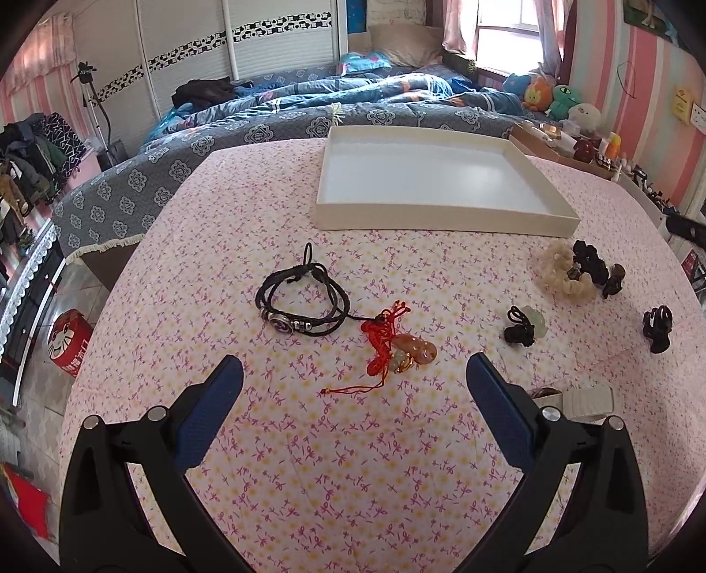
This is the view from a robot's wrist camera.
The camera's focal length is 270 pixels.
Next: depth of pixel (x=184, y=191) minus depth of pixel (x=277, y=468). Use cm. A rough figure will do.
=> 22 centimetres, approximately.
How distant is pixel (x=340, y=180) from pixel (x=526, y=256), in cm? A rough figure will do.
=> 25 centimetres or so.
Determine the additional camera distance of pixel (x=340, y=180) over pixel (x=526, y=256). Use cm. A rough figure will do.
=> Around 9 centimetres, I think.
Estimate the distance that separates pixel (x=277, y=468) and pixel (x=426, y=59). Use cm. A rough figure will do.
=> 266 centimetres
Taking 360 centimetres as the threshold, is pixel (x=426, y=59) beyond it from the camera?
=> No.
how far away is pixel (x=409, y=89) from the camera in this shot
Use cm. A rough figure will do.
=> Close to 113 centimetres.
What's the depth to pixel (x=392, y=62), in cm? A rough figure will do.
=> Close to 175 centimetres.
